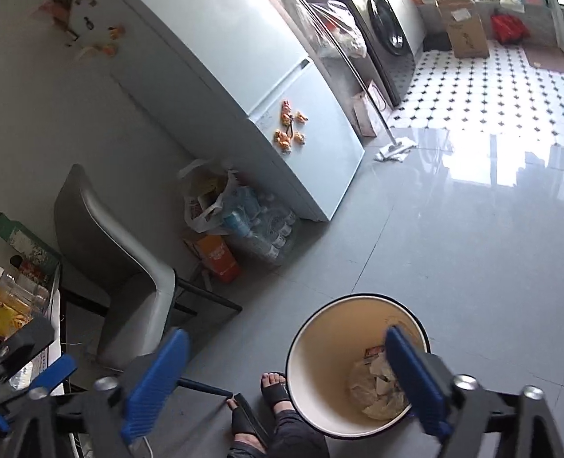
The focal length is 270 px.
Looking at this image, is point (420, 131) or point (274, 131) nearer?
point (274, 131)

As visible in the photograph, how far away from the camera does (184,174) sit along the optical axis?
110.0cm

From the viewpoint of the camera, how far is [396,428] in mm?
539

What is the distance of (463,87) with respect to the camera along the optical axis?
119.9cm

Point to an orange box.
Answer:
(217, 259)

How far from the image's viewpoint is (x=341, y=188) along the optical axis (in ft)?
3.794

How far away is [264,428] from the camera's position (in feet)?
2.252

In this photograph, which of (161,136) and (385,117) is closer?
(161,136)

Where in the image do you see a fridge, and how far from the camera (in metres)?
(248, 81), 0.773 metres

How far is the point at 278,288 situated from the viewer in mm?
1087

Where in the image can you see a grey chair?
(120,259)

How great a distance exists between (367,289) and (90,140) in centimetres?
124.3

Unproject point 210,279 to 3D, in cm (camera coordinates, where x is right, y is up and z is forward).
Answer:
(-37.3, -26.0, 136.2)

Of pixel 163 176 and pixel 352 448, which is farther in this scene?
pixel 163 176

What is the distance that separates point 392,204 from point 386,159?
284 mm

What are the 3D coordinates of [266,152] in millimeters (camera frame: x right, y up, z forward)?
(-52, 264, 916)

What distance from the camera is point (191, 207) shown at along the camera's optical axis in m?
1.123

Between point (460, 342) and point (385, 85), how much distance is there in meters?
1.324

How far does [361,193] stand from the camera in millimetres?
1149

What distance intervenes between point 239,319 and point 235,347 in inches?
5.04
